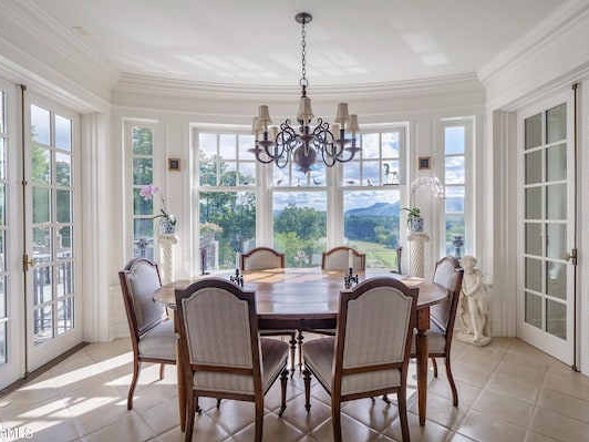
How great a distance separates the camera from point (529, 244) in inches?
126

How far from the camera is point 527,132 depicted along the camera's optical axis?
3.23m

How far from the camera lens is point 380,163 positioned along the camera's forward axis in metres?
3.88

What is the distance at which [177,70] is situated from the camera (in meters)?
3.28

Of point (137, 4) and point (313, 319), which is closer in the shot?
point (313, 319)

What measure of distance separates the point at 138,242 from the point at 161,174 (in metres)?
0.74

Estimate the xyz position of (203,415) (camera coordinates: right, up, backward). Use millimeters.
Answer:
(-568, -1218, -2205)

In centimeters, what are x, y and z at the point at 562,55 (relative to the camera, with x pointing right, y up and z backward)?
(198, 121, -250)

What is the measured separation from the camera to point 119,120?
3.54 meters

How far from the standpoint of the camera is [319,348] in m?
2.09

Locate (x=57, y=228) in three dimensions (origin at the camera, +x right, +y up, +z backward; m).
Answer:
(-2.08, -0.07, -3.12)

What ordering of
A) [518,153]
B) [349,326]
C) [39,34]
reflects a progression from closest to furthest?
1. [349,326]
2. [39,34]
3. [518,153]

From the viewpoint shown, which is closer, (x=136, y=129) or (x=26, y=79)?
(x=26, y=79)

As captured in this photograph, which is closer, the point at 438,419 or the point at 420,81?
the point at 438,419

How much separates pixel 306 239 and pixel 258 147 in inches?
70.1

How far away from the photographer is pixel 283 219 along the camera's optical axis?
3.99 meters

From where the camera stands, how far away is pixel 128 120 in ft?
11.9

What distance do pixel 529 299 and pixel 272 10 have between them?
3322mm

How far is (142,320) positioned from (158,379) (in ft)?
2.09

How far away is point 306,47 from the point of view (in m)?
2.80

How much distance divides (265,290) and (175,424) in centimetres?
94

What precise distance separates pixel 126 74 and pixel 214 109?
87 cm

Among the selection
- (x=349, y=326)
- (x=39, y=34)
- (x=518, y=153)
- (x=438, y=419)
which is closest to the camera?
(x=349, y=326)
